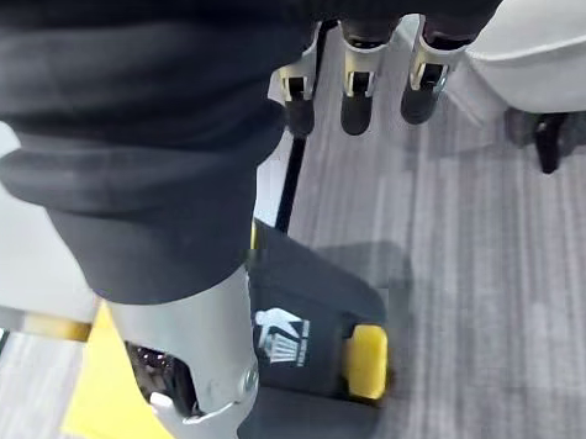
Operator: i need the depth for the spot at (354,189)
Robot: 87.6 cm
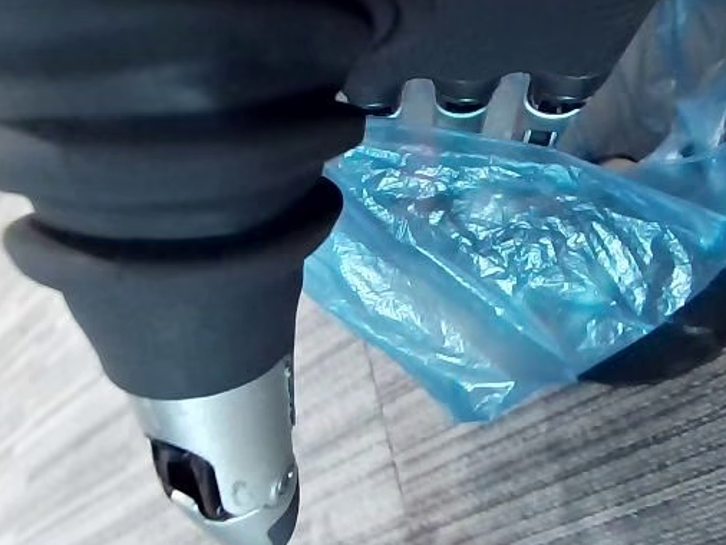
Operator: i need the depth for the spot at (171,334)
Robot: 6.5 cm
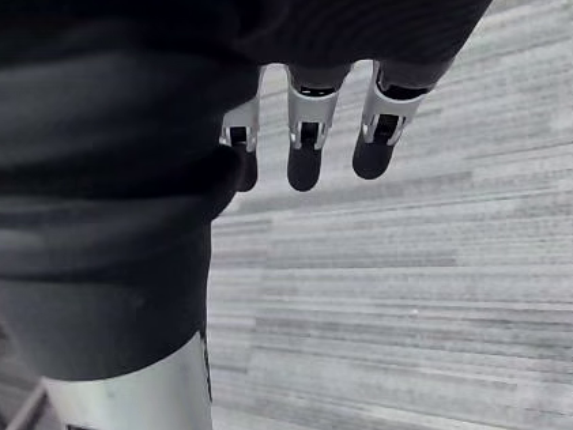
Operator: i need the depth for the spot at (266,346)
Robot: 63.9 cm
